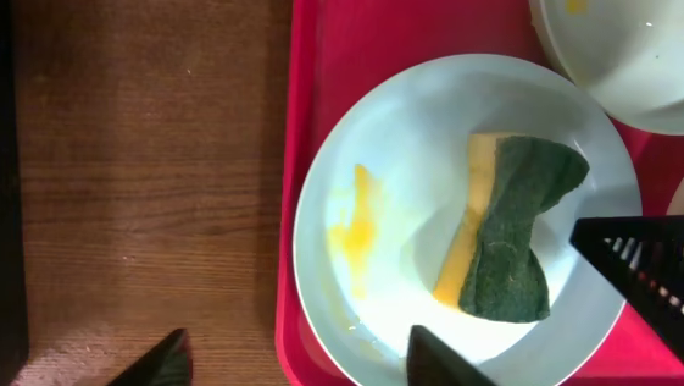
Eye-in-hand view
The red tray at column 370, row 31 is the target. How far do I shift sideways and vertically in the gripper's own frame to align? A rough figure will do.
right by 4 cm; up by 6 cm
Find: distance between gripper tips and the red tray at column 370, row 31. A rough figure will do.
17 cm
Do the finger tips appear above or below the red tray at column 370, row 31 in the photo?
below
